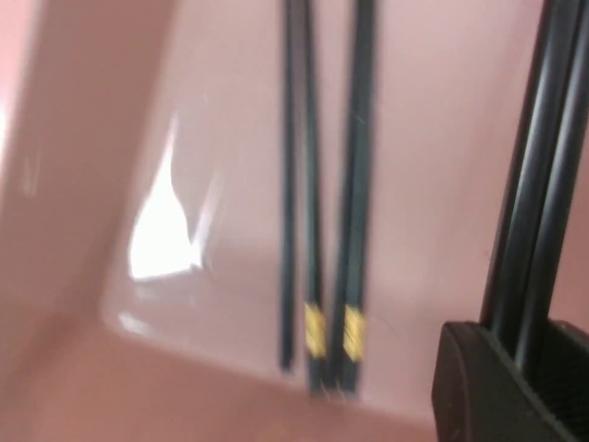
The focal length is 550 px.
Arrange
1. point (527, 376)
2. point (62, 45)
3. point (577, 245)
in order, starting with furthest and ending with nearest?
point (577, 245) → point (62, 45) → point (527, 376)

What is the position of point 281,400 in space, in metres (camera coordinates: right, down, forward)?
(-0.006, 0.079, 0.242)

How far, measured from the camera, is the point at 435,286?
25.5cm

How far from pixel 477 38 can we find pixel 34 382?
8.64 inches

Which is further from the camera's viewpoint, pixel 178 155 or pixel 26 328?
pixel 178 155

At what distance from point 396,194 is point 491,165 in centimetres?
4.5

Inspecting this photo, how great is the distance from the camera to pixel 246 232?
24.1cm

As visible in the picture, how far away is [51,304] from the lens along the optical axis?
0.652 ft

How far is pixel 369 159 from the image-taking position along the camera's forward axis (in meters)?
0.243

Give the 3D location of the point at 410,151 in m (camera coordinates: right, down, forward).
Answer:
(0.051, -0.031, 0.245)

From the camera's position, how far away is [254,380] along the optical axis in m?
0.247

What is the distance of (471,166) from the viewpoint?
24.9 centimetres

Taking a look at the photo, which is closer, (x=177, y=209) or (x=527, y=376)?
(x=527, y=376)

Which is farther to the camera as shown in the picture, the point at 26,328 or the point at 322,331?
the point at 322,331

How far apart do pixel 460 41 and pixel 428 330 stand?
12.9 cm

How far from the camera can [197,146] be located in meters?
0.234

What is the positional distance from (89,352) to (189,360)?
0.139ft

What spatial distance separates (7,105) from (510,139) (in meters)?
0.201

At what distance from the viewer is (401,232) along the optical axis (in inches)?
9.84

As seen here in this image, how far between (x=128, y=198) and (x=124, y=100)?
43mm

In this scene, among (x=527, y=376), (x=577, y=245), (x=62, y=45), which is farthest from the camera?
(x=577, y=245)

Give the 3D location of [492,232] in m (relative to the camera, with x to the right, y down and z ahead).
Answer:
(0.091, 0.006, 0.256)

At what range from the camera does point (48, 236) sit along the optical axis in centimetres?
18.2
